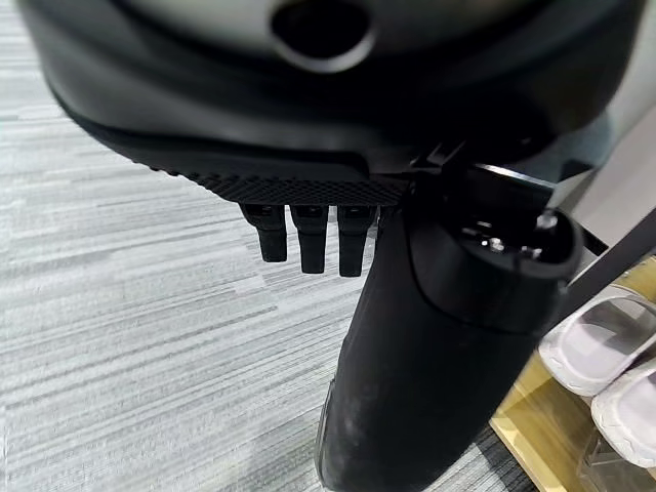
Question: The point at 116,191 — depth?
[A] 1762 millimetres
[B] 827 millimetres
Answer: [B] 827 millimetres

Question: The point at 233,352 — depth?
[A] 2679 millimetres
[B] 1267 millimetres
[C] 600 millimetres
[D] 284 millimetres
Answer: [C] 600 millimetres

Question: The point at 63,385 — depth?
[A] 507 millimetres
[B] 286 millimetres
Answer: [A] 507 millimetres

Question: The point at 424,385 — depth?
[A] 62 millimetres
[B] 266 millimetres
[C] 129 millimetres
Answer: [A] 62 millimetres

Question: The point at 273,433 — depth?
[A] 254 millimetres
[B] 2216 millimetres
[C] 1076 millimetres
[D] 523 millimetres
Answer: [D] 523 millimetres

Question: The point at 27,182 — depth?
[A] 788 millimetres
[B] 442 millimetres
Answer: [A] 788 millimetres

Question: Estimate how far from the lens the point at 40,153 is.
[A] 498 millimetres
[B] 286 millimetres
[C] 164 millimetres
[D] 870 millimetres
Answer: [D] 870 millimetres

